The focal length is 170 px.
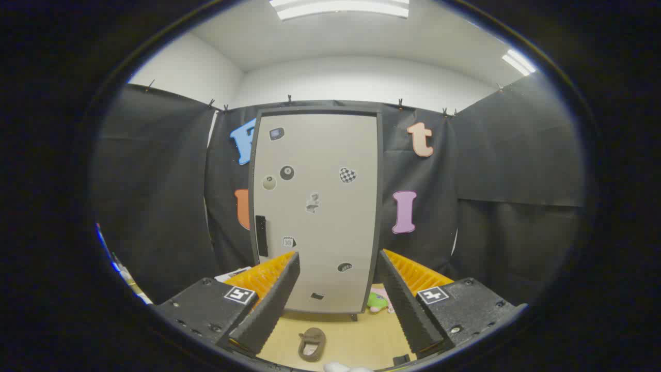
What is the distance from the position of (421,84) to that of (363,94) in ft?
2.025

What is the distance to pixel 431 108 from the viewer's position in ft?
3.448

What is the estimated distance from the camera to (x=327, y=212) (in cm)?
45.5

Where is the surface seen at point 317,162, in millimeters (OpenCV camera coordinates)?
(-49, -83, 456)

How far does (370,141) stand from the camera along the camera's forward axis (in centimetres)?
46.5

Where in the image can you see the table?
(356, 341)

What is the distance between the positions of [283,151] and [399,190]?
32.69 inches

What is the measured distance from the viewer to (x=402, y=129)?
1053mm

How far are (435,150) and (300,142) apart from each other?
1.017 metres

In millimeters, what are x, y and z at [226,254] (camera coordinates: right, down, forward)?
(-788, 554, 921)

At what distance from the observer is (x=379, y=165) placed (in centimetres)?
46.3

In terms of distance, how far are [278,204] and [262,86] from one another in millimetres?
1377

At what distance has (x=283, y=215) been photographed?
1.473ft

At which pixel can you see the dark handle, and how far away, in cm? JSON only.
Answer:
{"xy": [261, 235], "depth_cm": 43.7}

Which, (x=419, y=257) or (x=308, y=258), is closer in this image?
(x=308, y=258)

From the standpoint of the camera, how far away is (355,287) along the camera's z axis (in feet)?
1.483

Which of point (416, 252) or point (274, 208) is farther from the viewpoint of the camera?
point (416, 252)

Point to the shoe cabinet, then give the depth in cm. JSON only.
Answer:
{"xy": [317, 206], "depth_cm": 45.4}

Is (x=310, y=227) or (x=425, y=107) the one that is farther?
(x=425, y=107)

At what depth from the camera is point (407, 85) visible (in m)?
1.070

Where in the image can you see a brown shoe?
(312, 344)
